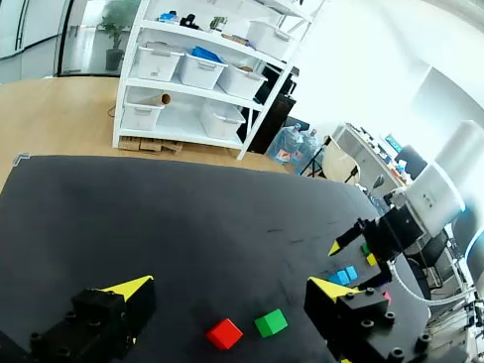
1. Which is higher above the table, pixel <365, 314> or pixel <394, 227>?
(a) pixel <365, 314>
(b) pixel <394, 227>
a
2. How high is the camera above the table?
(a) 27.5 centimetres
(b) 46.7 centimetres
a
